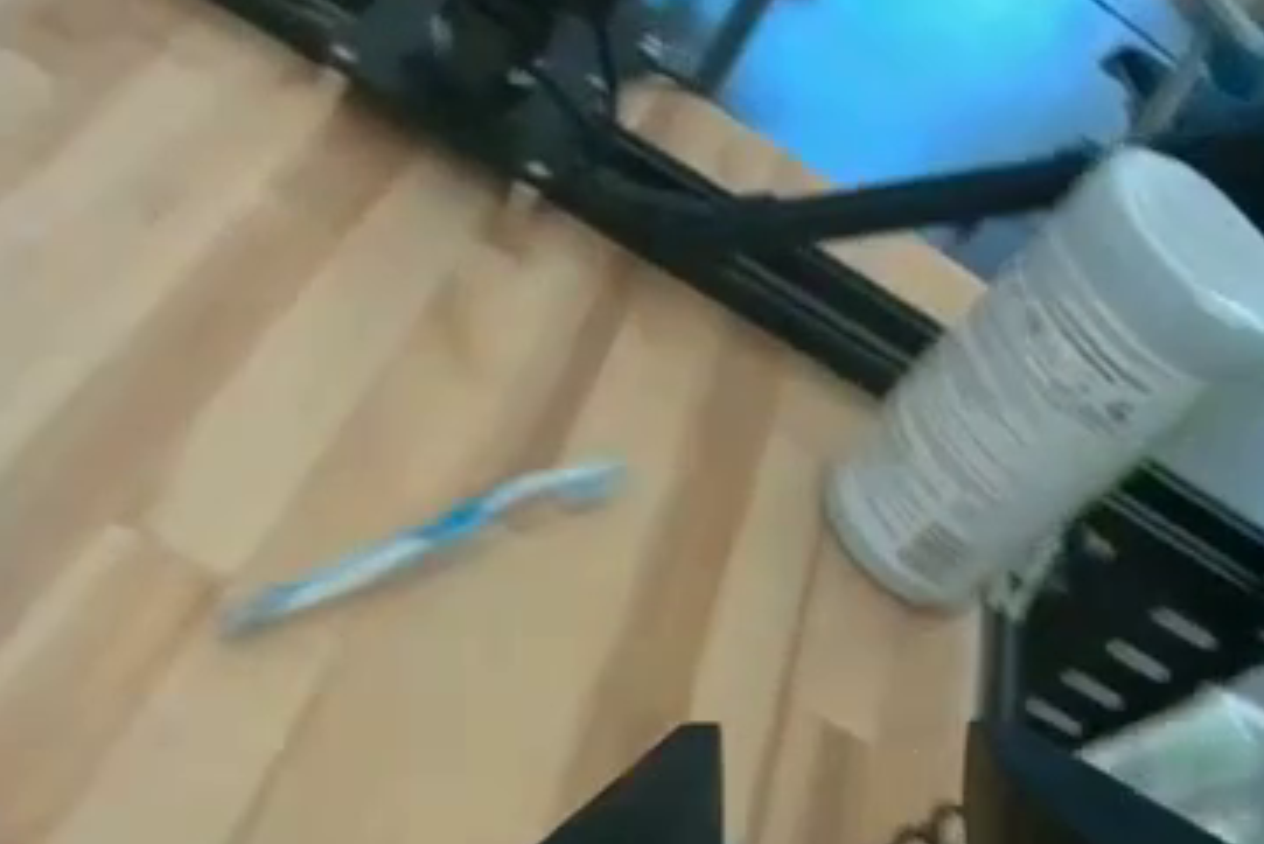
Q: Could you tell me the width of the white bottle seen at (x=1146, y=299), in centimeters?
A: 9.6 cm
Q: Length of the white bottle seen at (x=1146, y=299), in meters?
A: 0.227 m
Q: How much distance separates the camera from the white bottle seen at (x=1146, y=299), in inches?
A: 17.0 in
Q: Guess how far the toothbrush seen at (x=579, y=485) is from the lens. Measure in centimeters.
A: 49.3 cm
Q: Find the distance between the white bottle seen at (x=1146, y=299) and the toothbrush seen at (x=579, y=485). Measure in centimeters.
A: 24.3 cm
